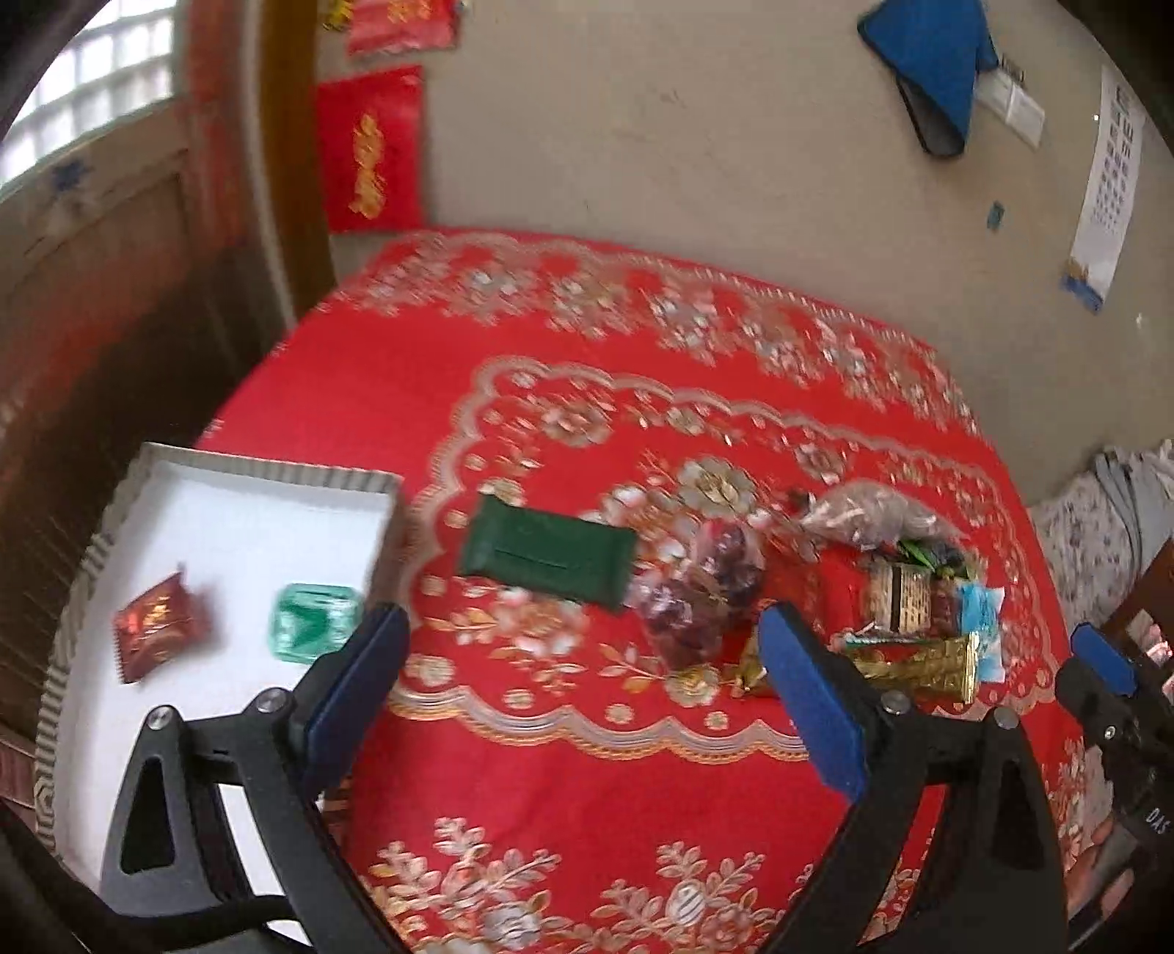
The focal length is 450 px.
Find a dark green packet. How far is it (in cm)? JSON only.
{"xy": [547, 551], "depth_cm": 24.2}
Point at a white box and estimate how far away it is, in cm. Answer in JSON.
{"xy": [243, 528], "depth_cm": 22.5}
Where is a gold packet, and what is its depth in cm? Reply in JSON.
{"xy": [918, 665], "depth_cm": 18.8}
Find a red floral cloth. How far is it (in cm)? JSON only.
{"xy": [588, 808], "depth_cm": 16.9}
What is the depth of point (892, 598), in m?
0.229
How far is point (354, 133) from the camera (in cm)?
42.6
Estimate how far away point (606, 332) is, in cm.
39.9
